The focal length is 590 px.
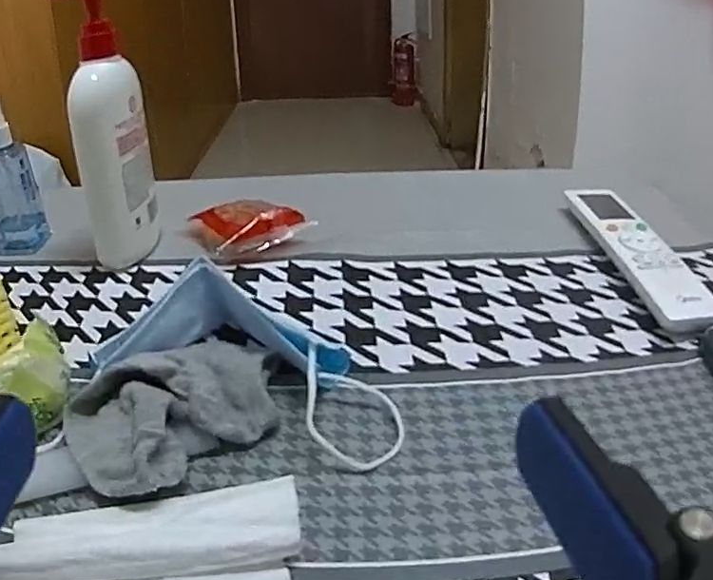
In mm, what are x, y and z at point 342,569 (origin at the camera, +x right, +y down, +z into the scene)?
(-2, 106, 203)

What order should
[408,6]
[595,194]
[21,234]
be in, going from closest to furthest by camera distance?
[21,234]
[595,194]
[408,6]

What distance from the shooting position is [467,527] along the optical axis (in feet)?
0.72

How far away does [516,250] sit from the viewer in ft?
1.36

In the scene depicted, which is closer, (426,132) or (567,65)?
(567,65)

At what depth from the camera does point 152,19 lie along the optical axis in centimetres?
194.8

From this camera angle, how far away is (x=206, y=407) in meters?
0.24

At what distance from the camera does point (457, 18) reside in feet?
8.33

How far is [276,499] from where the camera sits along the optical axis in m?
0.20

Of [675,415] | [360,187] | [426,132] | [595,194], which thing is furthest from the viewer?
[426,132]

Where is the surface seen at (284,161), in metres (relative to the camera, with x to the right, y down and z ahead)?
(-0.344, -0.623, 2.767)

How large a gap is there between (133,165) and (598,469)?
36.0cm

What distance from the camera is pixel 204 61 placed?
279.7 cm

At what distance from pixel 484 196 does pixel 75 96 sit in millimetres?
339

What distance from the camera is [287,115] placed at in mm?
3451

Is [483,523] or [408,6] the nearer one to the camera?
[483,523]

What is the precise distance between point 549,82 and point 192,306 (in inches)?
54.00

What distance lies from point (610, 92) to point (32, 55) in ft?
4.71

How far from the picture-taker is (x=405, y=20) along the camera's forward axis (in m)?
3.54

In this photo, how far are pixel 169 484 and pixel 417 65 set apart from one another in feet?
12.01

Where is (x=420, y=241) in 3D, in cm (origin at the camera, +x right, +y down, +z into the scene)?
(4.7, -3.5, 42.7)

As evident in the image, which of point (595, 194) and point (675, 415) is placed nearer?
point (675, 415)

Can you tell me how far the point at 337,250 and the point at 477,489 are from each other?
0.726ft
